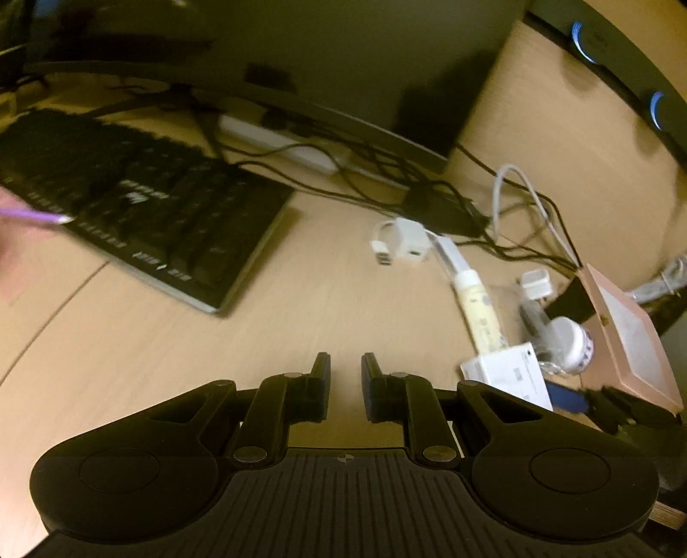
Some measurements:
Q: Depth to pixel (531, 247), please. (Unit: millimeters) A rough figure will do.
A: around 445 mm
Q: Estimate the camera's range to pixel (233, 406). (Unit: millimeters) A rough figure will do.
A: around 85 mm
Q: Depth estimate for pixel (462, 247), please. (Unit: millimeters) A rough figure will do.
A: around 382 mm
